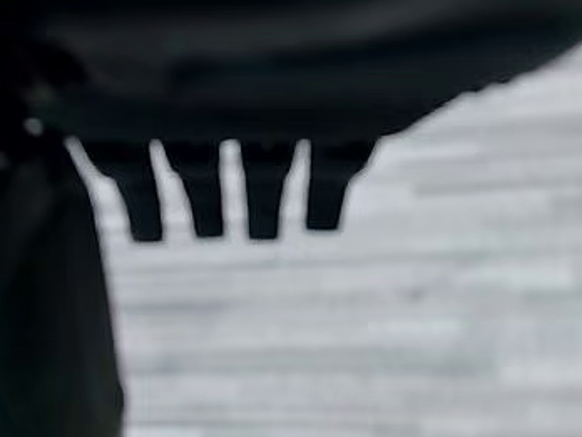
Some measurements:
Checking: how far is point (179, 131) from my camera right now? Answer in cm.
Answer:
about 7.9 cm
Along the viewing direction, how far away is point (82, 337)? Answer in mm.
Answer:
about 94 mm
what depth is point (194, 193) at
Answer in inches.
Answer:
about 4.8 in
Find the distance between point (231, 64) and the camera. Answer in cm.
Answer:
about 6.3 cm
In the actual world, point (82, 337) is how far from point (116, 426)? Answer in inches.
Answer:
about 1.2 in
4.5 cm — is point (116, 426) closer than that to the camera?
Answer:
nope
